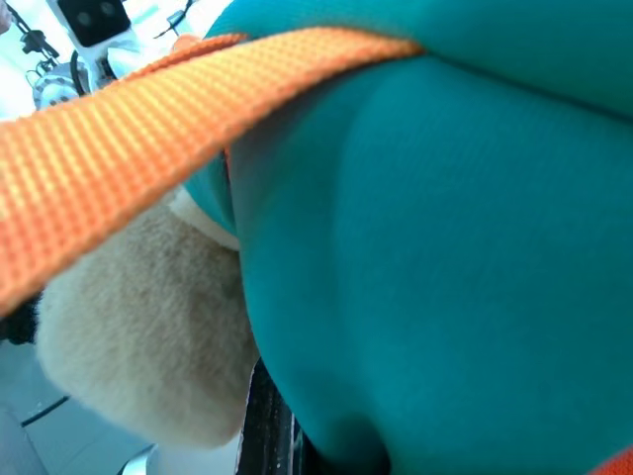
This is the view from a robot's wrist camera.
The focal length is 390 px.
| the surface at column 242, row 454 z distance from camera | 0.06 m |
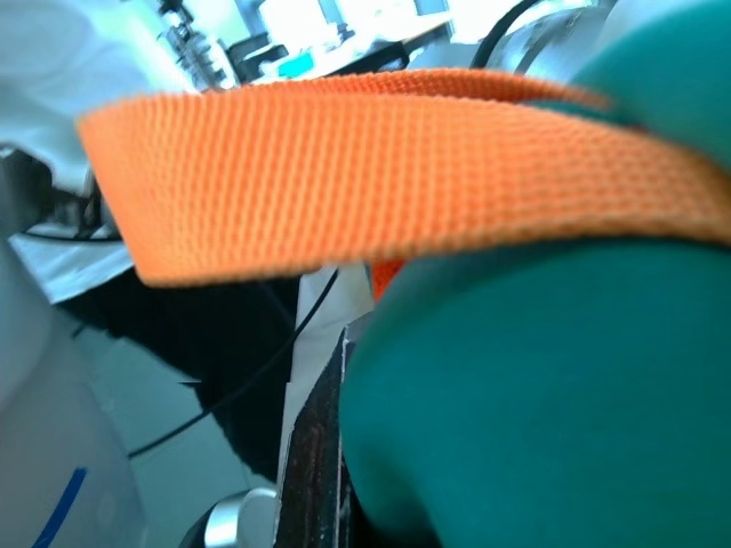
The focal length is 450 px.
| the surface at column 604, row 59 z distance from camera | 0.05 m |
